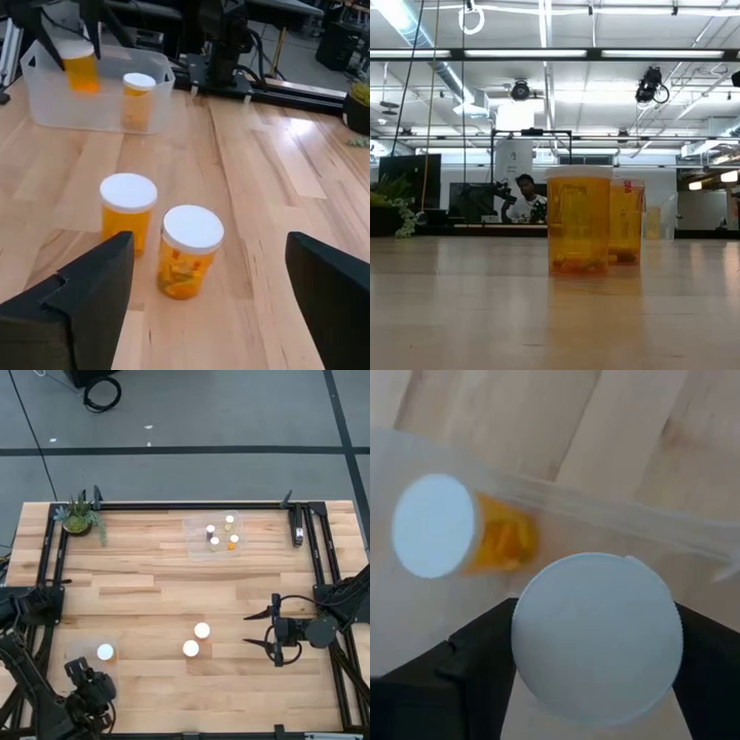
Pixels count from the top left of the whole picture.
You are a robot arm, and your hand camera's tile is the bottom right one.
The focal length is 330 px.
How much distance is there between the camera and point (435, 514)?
0.135 m

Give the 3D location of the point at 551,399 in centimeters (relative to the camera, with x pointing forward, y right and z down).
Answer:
(19.6, -0.2, -9.1)

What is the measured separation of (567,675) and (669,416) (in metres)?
0.149

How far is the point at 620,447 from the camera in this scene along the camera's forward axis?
18.1 cm

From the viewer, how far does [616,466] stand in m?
0.182

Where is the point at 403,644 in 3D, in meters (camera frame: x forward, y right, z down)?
(0.231, -0.105, 0.062)

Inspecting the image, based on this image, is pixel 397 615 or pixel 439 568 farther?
pixel 397 615

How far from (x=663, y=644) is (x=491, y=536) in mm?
94

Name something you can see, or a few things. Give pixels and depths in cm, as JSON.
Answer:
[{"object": "wide white-capped bottle", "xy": [597, 638], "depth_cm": 8.0}, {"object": "white cap", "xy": [539, 668], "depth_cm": 8.2}]

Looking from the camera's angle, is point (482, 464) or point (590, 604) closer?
point (590, 604)

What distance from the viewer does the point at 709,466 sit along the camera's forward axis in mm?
166

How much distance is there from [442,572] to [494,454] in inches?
3.99

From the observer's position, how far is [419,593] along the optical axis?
226 millimetres

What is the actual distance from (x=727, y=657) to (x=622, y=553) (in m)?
0.116

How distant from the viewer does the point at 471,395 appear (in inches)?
8.45

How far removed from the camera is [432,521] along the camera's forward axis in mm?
135

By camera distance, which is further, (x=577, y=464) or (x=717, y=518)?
(x=577, y=464)

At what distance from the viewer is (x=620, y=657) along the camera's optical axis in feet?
0.258
